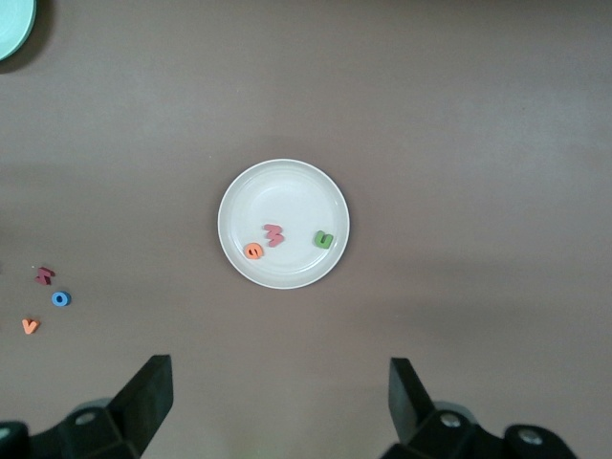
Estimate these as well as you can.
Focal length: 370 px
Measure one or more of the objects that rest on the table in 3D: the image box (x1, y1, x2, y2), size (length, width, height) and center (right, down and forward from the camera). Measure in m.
1. white plate: [218, 159, 350, 289], [0.193, 0.193, 0.019], [-0.033, -0.007, 0.574] m

